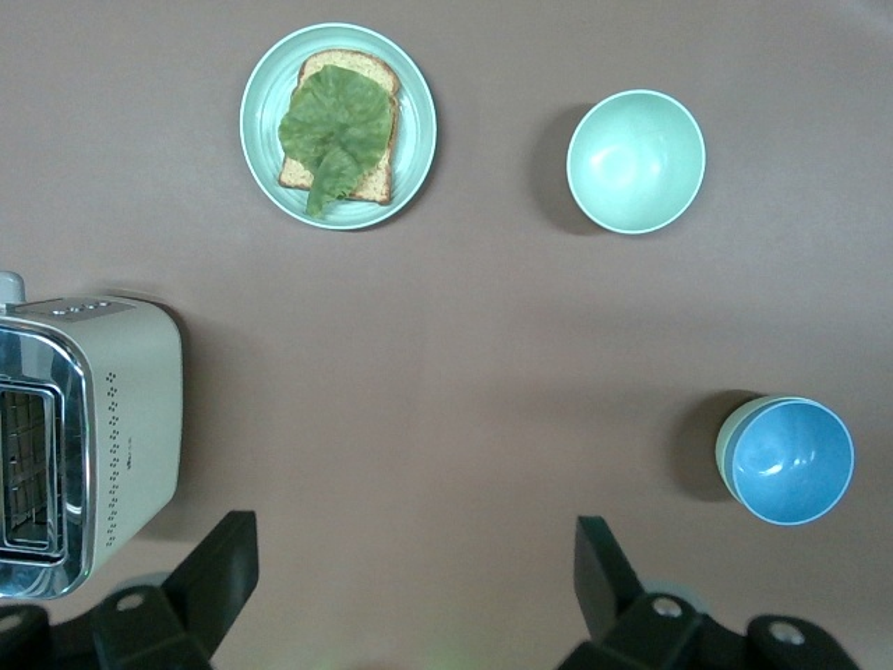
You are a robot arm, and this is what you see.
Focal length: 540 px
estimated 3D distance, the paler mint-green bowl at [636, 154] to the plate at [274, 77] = 0.380 m.
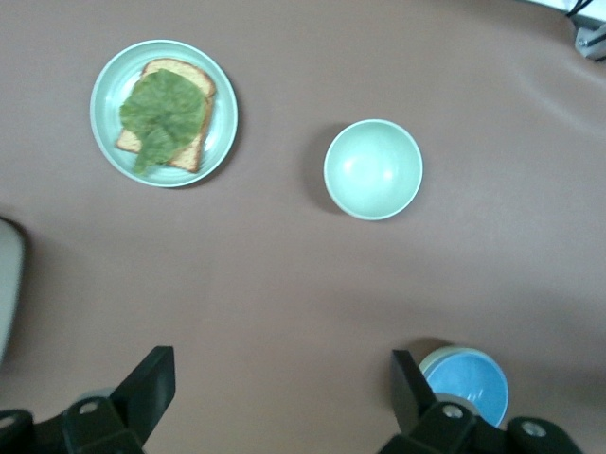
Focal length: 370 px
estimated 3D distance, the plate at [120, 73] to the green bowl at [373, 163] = 0.377 m.
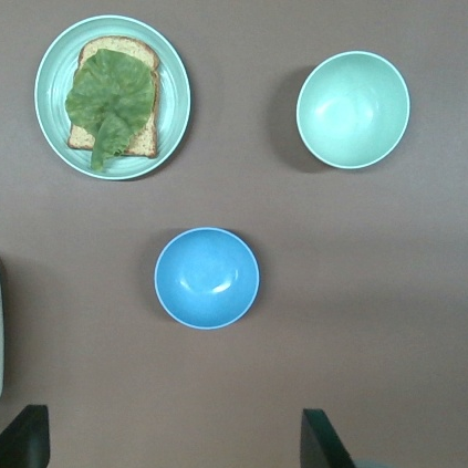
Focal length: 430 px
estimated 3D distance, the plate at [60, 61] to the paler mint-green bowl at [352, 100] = 0.377 m.
